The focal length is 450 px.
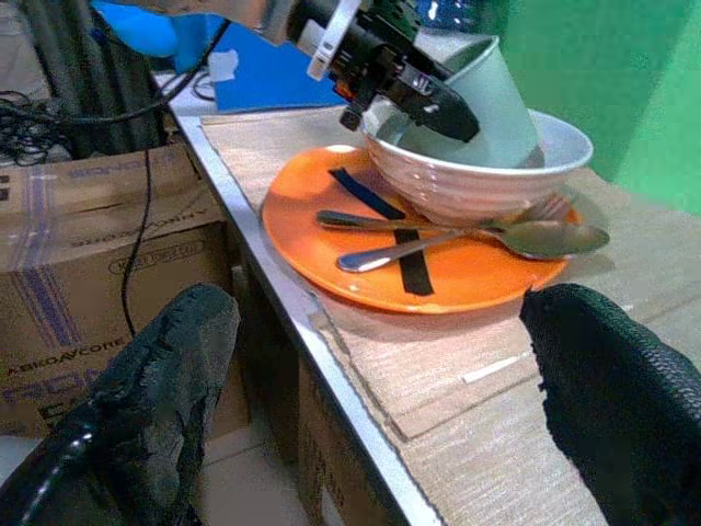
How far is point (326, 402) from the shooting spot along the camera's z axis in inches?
8.54

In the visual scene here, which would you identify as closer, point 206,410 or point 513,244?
point 206,410

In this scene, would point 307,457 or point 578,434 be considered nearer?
point 578,434

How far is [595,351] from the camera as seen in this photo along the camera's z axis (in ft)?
0.242

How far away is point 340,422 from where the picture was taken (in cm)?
20.8

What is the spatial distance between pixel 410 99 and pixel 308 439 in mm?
502

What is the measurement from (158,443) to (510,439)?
0.171 metres

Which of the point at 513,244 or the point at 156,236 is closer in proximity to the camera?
the point at 513,244

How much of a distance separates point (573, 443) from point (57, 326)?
70.2 centimetres

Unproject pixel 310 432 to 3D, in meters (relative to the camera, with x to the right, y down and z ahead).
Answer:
(-0.053, 0.229, 0.591)

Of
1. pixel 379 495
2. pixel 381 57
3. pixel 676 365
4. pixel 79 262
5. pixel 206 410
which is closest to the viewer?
pixel 676 365

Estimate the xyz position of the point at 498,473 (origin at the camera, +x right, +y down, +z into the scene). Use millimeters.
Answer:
(61, 87, 181)

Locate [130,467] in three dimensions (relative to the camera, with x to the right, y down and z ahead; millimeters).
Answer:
(-30, 28, 60)

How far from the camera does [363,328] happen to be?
24.3cm

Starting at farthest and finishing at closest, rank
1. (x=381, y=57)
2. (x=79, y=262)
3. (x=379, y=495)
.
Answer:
(x=79, y=262), (x=381, y=57), (x=379, y=495)

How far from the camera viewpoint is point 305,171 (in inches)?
14.79

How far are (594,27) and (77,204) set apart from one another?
709 mm

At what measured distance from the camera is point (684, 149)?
356 millimetres

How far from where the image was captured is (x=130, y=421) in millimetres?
60

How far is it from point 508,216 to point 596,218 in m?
0.125

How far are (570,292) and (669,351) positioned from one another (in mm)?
20

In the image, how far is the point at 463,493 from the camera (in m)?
0.174

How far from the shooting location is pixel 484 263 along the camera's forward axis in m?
0.279
